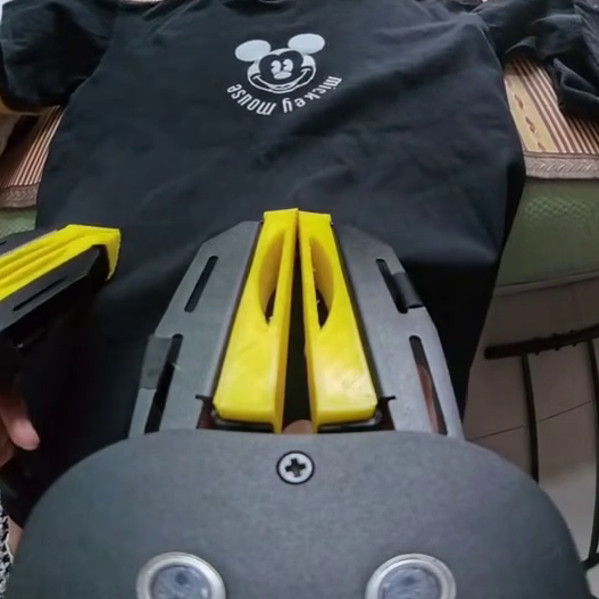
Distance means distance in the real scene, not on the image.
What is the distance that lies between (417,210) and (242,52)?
372mm

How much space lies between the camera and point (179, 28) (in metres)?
0.414

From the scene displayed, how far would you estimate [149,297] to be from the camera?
29.6cm

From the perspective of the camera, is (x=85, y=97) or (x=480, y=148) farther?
(x=85, y=97)

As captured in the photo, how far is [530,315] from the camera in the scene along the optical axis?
32.95 inches

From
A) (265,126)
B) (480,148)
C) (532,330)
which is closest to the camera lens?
(480,148)

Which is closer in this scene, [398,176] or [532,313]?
[398,176]

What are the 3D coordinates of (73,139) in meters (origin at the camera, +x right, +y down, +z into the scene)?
(-0.345, -0.218, 0.364)

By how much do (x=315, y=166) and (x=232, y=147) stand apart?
0.109m

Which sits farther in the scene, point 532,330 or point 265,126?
point 532,330

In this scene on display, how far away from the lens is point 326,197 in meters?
0.307

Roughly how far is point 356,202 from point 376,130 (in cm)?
10.6

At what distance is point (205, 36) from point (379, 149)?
1.268ft

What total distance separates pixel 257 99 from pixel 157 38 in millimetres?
291

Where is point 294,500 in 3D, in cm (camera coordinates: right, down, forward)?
(-0.1, 3.5, 5.1)

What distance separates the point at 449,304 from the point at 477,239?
0.068 meters

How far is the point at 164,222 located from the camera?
12.66 inches

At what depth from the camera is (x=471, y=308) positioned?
0.289 m

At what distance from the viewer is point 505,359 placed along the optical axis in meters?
0.819

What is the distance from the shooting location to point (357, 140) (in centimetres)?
32.5

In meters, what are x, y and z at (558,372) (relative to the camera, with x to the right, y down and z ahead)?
(0.776, 0.267, 0.781)

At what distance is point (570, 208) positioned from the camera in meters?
0.303

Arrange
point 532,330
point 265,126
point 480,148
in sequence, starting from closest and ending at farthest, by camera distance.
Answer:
point 480,148 → point 265,126 → point 532,330
